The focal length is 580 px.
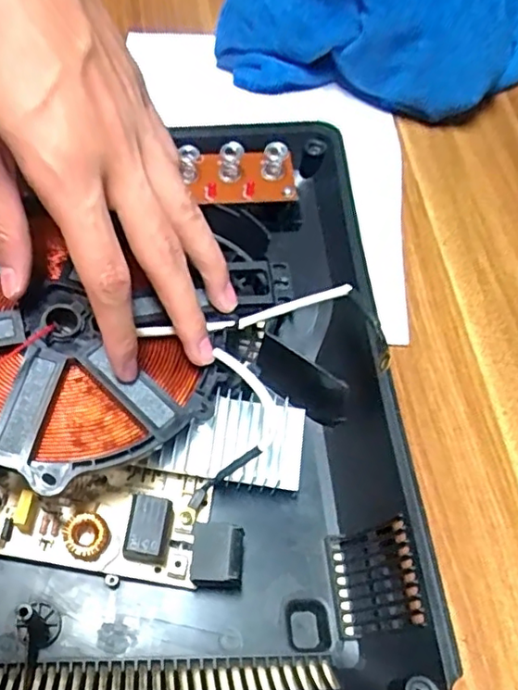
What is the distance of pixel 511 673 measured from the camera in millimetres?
279

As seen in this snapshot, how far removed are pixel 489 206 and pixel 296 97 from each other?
0.17 metres

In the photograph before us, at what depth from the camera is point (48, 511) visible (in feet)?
0.87

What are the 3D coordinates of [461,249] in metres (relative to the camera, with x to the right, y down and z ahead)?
(0.126, -0.053, 0.440)

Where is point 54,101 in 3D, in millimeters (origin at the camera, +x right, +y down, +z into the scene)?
(-81, -89, 239)

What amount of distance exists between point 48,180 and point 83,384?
0.09 metres

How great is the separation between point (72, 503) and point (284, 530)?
0.352 feet

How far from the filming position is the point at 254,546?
276 mm

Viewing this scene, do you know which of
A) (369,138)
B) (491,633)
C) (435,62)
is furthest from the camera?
(369,138)

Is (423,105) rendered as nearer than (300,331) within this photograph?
No

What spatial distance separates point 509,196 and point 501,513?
9.21 inches

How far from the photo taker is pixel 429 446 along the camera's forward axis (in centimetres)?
34.8

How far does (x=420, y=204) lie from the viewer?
0.46 meters

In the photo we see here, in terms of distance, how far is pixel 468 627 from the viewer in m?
0.29

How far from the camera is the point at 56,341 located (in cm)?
28.2

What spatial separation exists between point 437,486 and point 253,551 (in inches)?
4.58

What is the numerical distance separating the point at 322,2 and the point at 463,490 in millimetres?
355

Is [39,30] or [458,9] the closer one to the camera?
[39,30]

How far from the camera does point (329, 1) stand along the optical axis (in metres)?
0.49

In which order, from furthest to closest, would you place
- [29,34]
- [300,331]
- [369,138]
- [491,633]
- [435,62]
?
[369,138] → [435,62] → [300,331] → [491,633] → [29,34]

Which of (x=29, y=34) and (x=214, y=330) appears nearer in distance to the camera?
(x=29, y=34)

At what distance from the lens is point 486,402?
1.219 ft

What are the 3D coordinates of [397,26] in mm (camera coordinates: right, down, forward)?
(84, -204, 483)
